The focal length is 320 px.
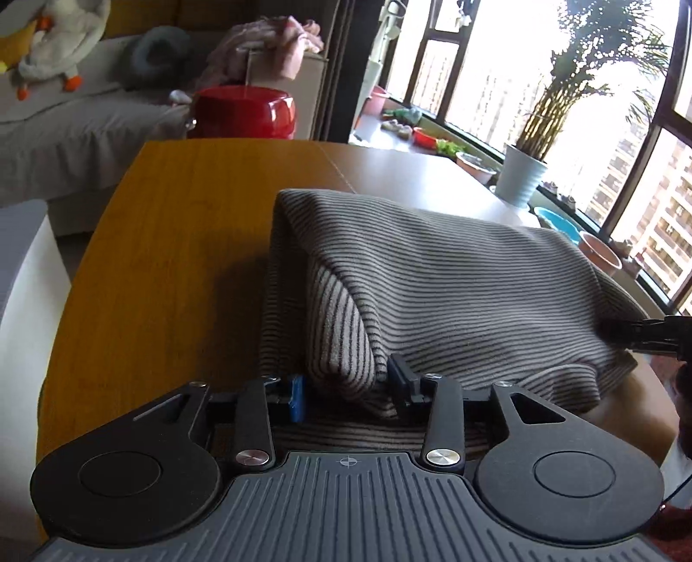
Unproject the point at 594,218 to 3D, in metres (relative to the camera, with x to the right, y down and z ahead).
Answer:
(1.634, -0.445, 1.656)

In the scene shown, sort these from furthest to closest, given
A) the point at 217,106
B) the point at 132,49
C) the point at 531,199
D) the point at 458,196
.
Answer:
the point at 531,199 → the point at 132,49 → the point at 217,106 → the point at 458,196

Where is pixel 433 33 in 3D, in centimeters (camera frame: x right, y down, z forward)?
(92.1, -270.9, 260.4)

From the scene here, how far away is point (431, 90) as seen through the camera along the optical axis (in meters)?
2.92

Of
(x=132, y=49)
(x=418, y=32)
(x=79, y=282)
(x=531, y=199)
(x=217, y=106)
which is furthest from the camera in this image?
(x=418, y=32)

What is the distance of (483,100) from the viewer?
7.750 feet

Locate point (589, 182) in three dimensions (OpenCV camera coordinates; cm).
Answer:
(160.8, -68.6, 162.5)

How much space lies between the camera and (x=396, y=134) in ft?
9.19

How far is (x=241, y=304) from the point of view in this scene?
7.84 inches

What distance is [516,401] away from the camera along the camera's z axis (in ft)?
0.28

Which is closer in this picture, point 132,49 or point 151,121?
point 151,121

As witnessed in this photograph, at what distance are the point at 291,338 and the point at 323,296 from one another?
29mm

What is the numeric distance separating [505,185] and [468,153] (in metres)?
0.81

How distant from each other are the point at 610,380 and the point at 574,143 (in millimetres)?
2223

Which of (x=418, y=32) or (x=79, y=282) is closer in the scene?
(x=79, y=282)

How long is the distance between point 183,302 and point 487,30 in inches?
128.48

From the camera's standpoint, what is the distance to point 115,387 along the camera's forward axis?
0.440ft

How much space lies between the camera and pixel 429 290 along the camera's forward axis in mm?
194

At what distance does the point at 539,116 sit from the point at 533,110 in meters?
0.08

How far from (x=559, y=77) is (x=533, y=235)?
6.745 ft

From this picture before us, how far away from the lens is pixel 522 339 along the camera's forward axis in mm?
182

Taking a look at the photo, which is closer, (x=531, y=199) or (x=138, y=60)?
(x=138, y=60)

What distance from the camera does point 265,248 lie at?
0.25 metres
